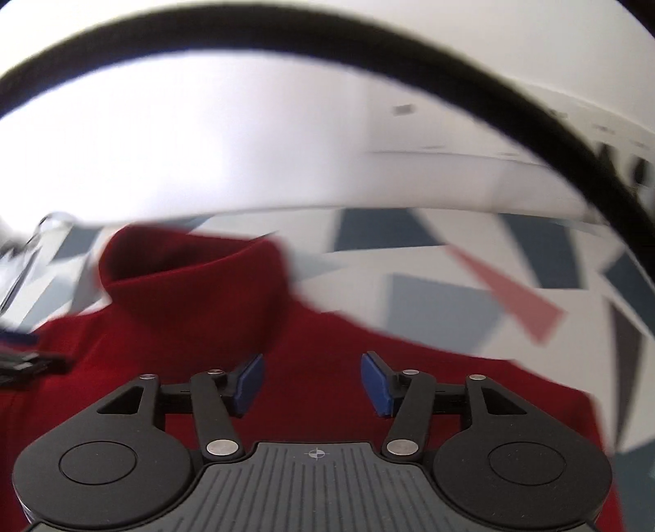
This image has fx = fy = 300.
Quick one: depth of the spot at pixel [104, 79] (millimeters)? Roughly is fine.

~178 millimetres

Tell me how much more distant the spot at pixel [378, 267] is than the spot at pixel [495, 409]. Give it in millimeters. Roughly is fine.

~177 millimetres

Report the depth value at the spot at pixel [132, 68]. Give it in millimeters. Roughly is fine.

~176 millimetres

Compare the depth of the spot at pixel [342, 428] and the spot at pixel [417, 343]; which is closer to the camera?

the spot at pixel [342, 428]

